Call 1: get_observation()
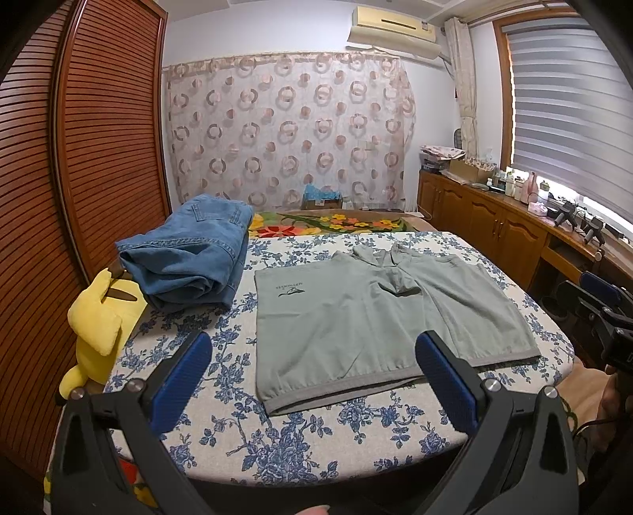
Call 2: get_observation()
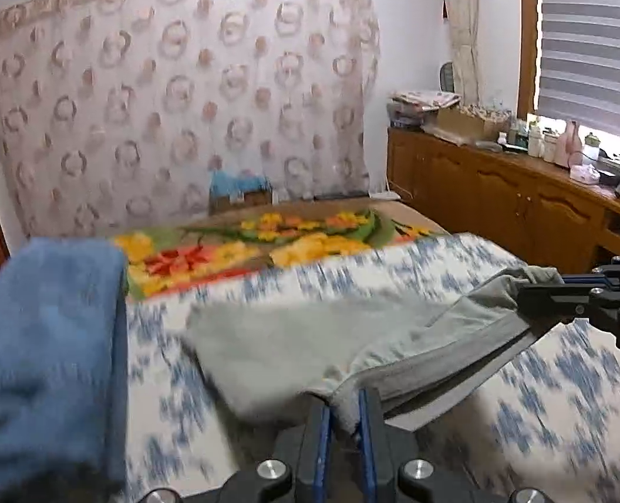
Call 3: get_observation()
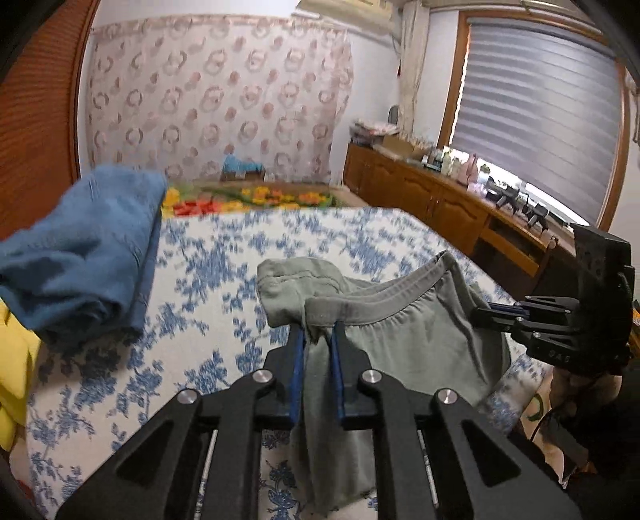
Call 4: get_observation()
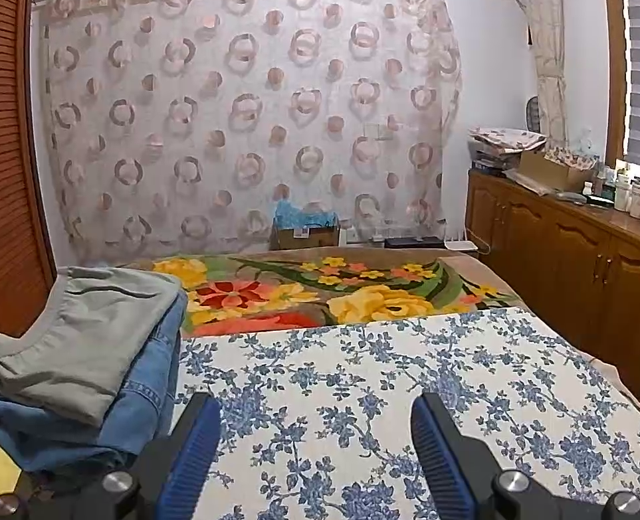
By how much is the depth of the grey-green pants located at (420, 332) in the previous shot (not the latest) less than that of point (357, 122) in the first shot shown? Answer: 173.0 centimetres
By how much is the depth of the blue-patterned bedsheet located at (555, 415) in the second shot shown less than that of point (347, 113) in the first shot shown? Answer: 163.2 centimetres
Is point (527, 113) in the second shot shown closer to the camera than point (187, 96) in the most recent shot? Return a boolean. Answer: true
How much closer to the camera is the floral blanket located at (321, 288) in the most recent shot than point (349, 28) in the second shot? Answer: 56.5 centimetres
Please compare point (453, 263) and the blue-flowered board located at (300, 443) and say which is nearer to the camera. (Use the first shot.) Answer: the blue-flowered board located at (300, 443)
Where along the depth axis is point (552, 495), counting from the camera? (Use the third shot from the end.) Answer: approx. 16.2 centimetres
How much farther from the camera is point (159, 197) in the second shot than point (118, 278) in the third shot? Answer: 181.1 centimetres
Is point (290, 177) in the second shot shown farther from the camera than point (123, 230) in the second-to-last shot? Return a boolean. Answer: true
